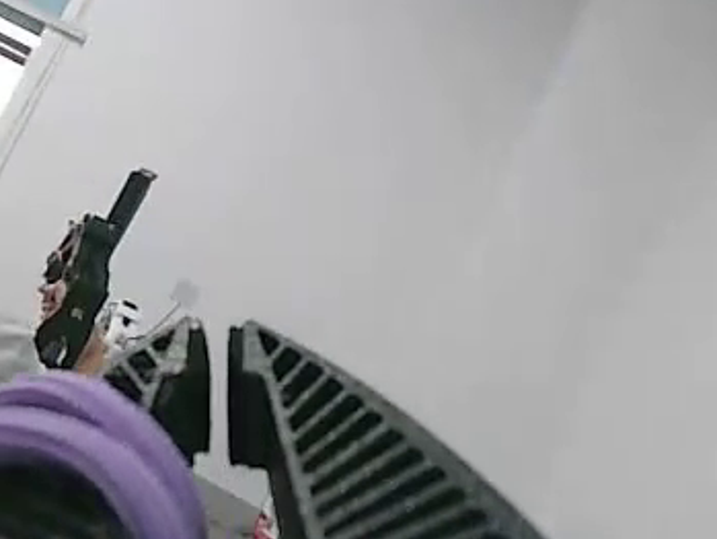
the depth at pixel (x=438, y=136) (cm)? 216.3 centimeters.
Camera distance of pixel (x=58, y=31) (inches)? The camera is 84.9 inches from pixel (x=58, y=31).
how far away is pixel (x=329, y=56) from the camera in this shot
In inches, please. Pixel (x=329, y=56) sits about 86.2 inches away.
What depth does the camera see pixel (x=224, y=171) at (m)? Its depth is about 2.124 meters.
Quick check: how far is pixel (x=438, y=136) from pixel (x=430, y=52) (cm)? I get 21.5 centimeters.
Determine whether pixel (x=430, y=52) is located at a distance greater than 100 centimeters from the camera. yep
